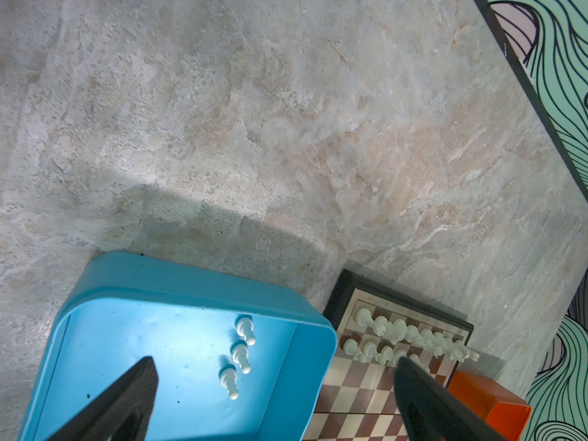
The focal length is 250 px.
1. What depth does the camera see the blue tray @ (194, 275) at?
17.5 centimetres.
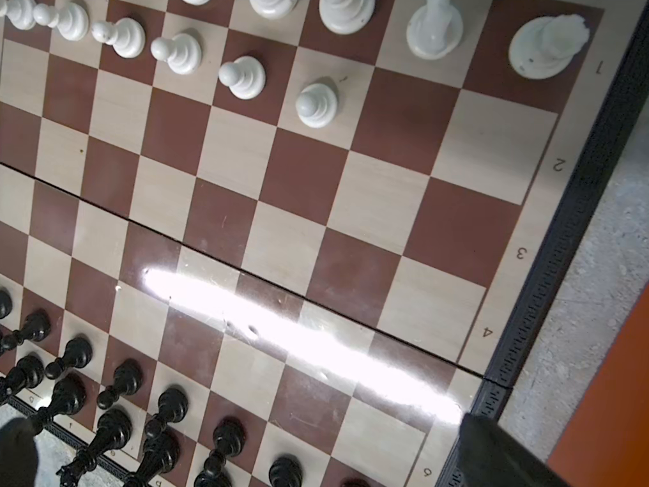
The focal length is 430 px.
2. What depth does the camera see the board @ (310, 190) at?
18.0 centimetres.
